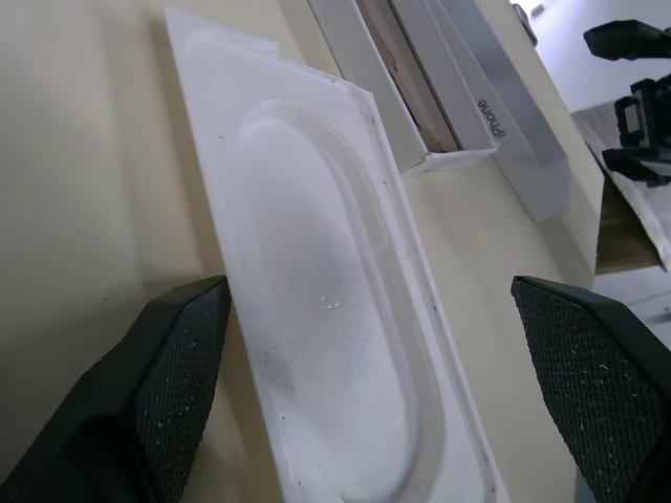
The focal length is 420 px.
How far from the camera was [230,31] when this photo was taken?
5.21 inches

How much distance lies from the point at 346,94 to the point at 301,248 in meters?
0.077

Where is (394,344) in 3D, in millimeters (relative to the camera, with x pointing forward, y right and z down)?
(143, 20, 32)

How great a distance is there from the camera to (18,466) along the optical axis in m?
0.055

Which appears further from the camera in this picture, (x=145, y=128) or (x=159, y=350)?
(x=145, y=128)

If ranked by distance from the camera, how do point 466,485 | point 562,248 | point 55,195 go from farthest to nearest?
point 562,248
point 466,485
point 55,195

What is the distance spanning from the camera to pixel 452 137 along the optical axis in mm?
261

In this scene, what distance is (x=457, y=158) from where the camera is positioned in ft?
0.757

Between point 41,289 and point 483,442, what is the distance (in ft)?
0.469

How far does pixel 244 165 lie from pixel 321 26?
13.3cm

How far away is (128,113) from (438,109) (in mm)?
199

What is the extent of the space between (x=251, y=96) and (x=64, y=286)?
0.255 ft

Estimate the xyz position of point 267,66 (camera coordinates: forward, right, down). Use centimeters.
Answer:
(14.1, -2.4, -6.3)

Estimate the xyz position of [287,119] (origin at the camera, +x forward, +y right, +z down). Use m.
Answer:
(0.145, -0.017, -0.046)

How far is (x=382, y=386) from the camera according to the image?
13.0cm

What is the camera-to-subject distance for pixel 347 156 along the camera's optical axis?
6.19 inches

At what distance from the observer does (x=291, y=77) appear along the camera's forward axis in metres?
0.148

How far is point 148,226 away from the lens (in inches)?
4.15

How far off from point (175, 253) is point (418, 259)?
9.0cm

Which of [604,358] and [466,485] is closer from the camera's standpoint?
[604,358]

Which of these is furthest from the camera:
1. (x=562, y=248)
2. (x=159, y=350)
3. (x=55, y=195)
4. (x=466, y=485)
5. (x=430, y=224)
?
(x=562, y=248)

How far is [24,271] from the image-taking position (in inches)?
3.29

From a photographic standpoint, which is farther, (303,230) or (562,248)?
(562,248)
